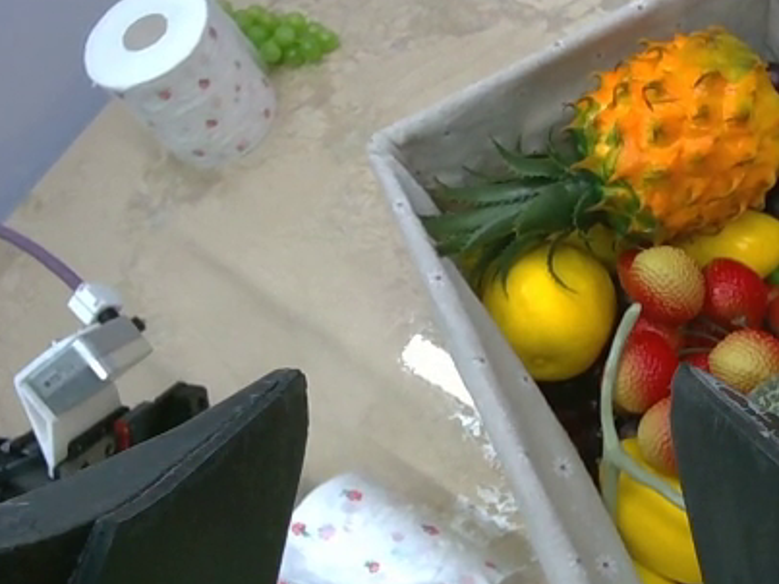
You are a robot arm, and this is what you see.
Hit the bare white roll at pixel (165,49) from its left side, as seen in the image: would it move toward the picture's middle?
Answer:
Yes.
In photo terms, if a rope tied to the bare white roll is pulled rightwards, does the bare white roll move toward the centre or away from the centre?
Answer:
Toward the centre.
